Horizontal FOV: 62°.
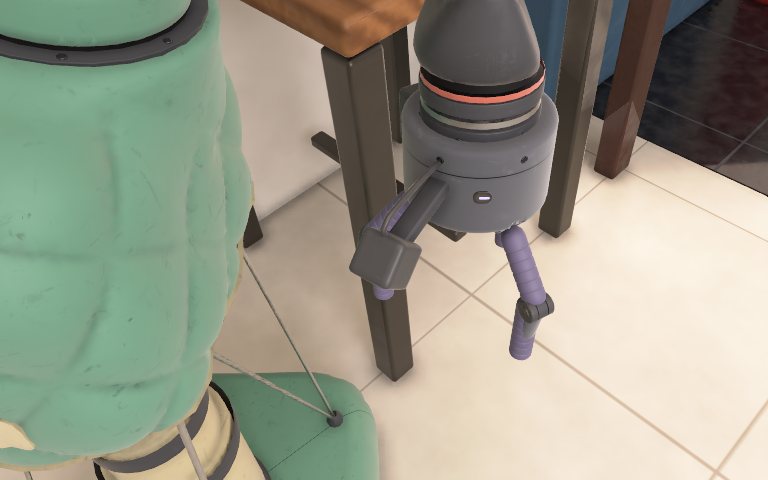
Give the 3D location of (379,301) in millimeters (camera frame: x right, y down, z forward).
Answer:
(-8, 107, 1112)

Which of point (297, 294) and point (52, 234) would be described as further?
point (297, 294)

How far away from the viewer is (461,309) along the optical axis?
4.672ft

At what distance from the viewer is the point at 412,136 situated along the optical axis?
0.327 meters

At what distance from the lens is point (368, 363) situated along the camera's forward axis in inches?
53.20

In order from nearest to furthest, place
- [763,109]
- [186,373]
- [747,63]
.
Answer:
[186,373] → [763,109] → [747,63]

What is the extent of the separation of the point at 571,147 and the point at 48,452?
3.729 feet

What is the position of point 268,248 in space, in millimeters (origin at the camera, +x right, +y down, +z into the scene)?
(-289, 21, 1599)

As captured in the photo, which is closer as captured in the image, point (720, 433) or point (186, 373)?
point (186, 373)

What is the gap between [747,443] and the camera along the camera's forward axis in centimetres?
117.0

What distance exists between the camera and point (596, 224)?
1.559 metres

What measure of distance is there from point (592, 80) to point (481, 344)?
0.578m

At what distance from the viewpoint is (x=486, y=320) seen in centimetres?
139.9

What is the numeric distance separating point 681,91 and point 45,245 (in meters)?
1.922

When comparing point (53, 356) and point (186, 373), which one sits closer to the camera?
point (53, 356)

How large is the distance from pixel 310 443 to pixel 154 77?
78.9cm

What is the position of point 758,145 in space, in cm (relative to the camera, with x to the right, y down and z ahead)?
(99.1, -25.0, 169.1)

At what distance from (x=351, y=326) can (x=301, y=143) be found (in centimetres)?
50.5

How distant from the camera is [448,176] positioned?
323 mm

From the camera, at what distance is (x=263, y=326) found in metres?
1.439

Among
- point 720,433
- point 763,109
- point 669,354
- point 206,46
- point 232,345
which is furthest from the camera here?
point 763,109

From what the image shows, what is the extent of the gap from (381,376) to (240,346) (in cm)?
32.5

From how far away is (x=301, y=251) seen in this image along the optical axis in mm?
1582
